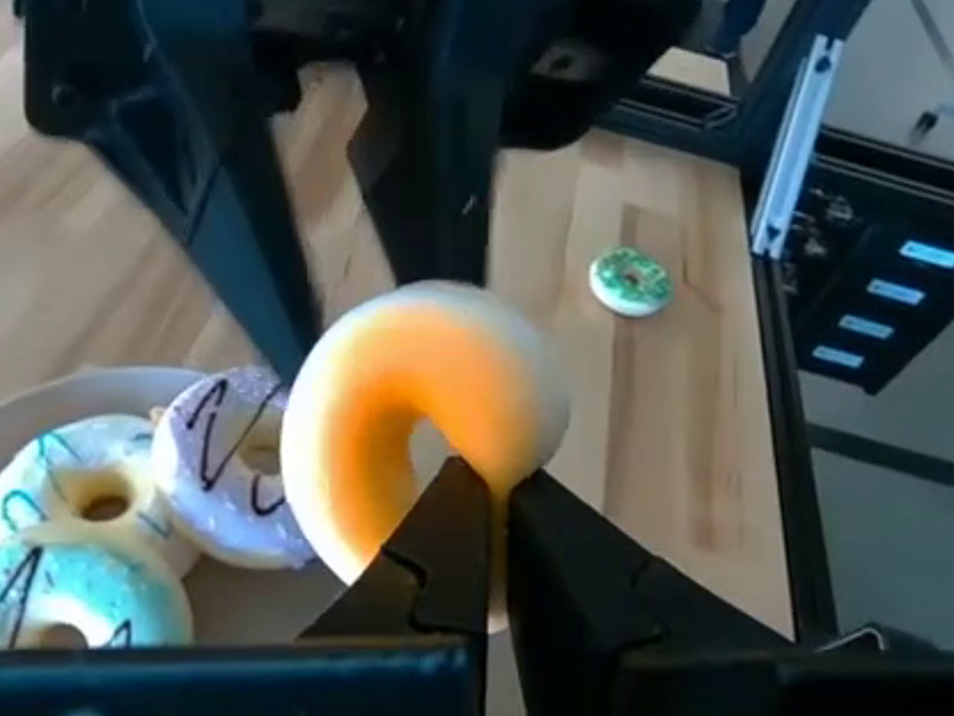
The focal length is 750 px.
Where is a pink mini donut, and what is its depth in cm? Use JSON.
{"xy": [219, 425], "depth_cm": 28.8}
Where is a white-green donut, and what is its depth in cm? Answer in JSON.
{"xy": [627, 274], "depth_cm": 46.7}
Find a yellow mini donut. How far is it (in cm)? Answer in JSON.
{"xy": [432, 354], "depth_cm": 10.4}
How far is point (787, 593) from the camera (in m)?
0.354
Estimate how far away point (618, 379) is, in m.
0.427
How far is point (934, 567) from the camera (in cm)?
141.7
